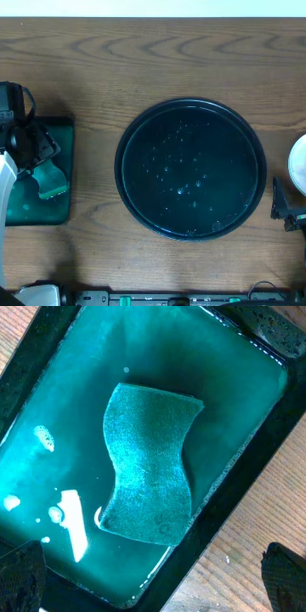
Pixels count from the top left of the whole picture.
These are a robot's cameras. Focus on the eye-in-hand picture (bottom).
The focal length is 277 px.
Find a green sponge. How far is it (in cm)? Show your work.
Position in the image: (148, 463)
Endpoints: (139, 541), (155, 389)
Size in the image = sqrt((155 - 139)**2 + (541 - 389)**2) = 153 px
Physical size ~ 11.5 cm
Distance from the camera = focal length * physical size / size in the image = 277 * 11.5 / 153 = 20.8 cm
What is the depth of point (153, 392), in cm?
19.7
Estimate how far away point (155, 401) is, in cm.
19.8
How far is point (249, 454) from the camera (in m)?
0.231
